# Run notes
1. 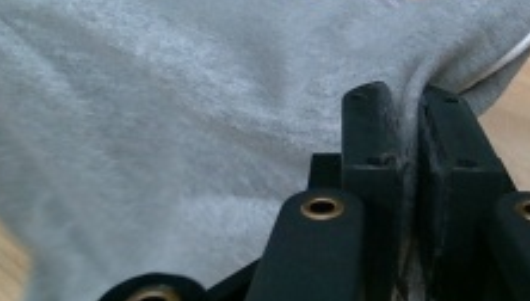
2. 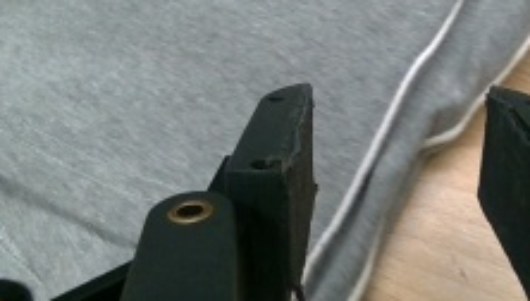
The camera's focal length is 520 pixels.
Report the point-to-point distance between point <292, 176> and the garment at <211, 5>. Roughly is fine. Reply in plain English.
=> approx 12 centimetres
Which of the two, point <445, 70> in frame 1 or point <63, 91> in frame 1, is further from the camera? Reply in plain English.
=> Point <63, 91> in frame 1, by depth.
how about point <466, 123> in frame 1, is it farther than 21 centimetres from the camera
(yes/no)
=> No
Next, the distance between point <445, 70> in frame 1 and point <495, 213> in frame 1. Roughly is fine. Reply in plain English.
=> Close to 4 centimetres.
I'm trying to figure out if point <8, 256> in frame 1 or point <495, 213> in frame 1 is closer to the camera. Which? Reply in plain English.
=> Should be point <495, 213> in frame 1.
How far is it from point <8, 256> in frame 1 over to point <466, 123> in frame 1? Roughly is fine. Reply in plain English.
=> The distance is about 33 centimetres.
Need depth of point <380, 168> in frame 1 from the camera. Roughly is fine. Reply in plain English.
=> Approximately 8 centimetres.
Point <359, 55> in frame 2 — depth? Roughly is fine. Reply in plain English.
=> 16 centimetres.
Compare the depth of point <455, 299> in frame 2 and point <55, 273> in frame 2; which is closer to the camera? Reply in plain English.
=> The closer one is point <455, 299> in frame 2.
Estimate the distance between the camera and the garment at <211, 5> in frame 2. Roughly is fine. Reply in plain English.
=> 18 centimetres, roughly.
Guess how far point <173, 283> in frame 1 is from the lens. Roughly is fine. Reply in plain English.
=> 7 centimetres.
